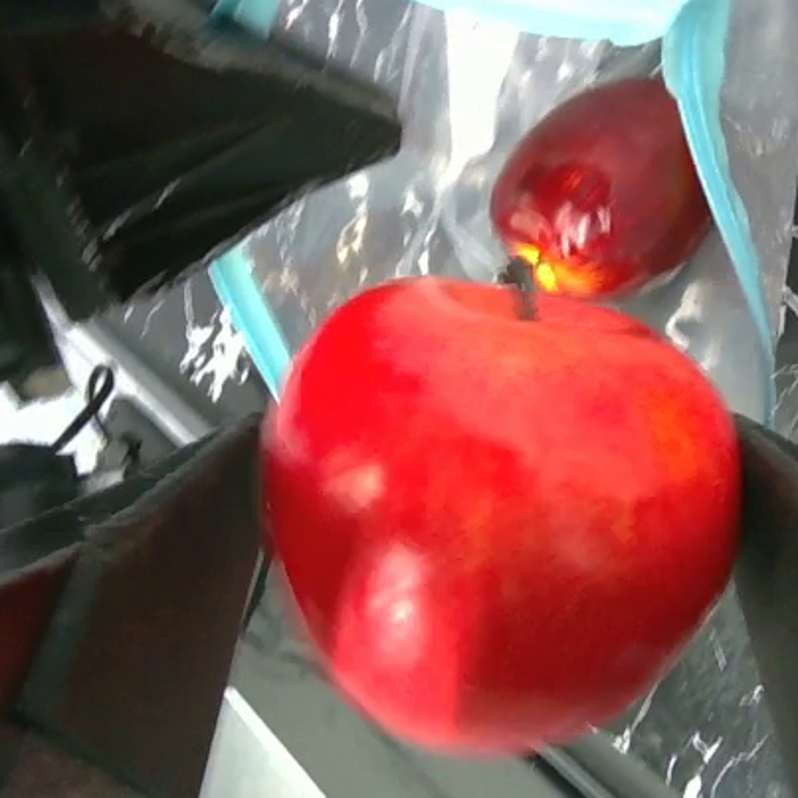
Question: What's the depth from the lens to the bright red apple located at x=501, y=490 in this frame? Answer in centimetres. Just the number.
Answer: 10.3

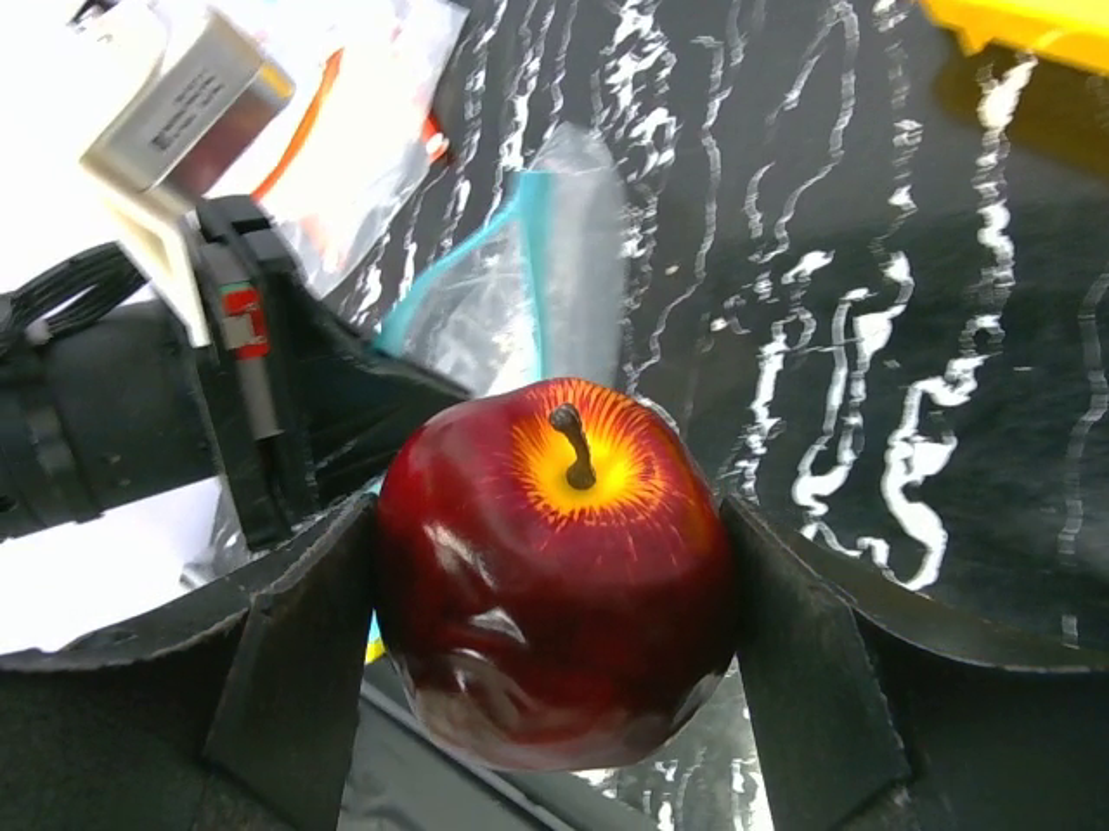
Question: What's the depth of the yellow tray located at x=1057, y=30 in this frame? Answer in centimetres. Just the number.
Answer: 25.9

